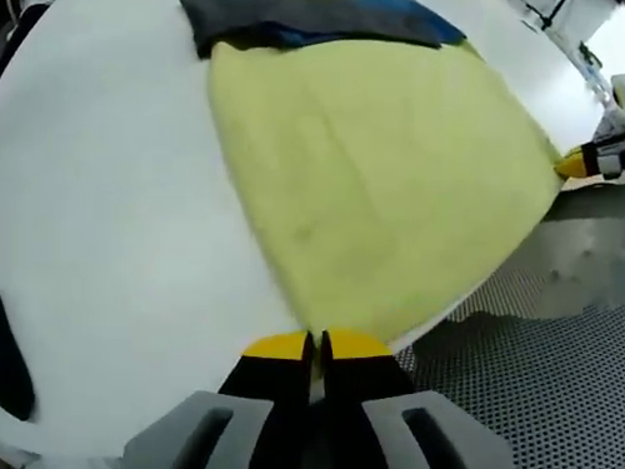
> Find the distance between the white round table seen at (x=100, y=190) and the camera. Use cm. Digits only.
12.7
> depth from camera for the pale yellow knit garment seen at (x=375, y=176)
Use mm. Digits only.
159
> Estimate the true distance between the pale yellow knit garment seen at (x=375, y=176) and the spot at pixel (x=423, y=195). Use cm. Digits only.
3.5
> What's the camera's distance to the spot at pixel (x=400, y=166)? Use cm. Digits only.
16.5
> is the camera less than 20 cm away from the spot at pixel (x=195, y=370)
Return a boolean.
true
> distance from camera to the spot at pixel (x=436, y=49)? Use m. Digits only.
0.235
